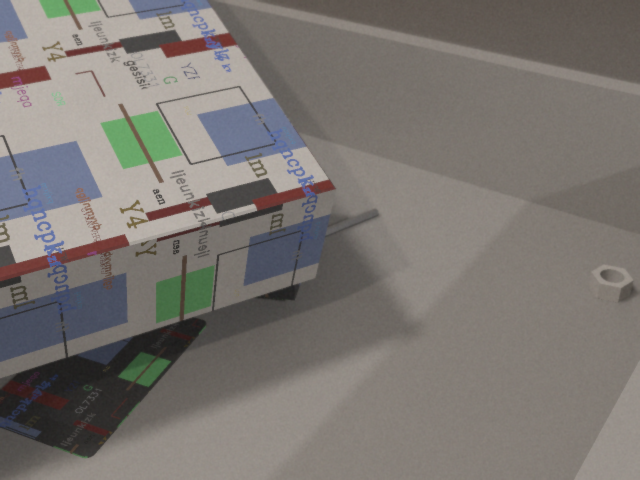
Please report the distance between the lens and the card at 92,389. Use centimetres.
33.8 centimetres

Need depth of the point at 27,155 from the camera. Use centimetres.
30.3 centimetres

Is it the point at 354,427 or the nut at 610,283 that's farther from the camera?
the nut at 610,283

